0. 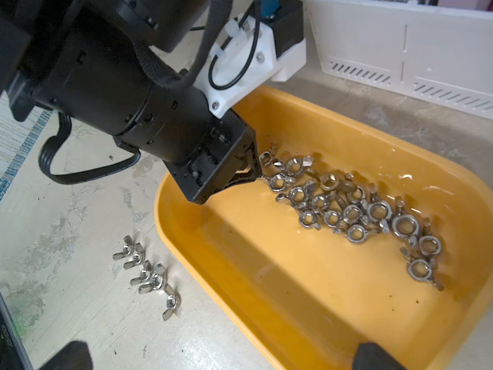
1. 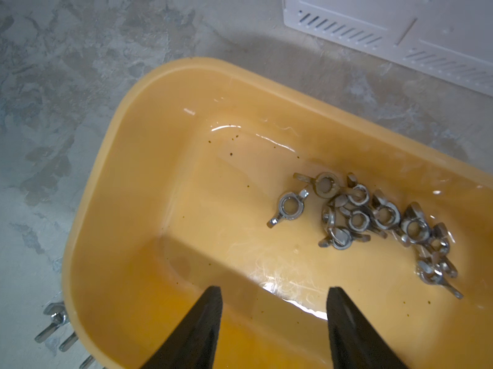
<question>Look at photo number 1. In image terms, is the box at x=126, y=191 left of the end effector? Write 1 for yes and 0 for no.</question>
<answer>1</answer>
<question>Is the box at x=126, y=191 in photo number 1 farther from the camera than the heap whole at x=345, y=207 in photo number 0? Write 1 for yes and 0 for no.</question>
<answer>0</answer>
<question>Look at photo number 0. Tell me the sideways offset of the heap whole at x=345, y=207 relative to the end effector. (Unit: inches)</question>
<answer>right 4.3 inches</answer>
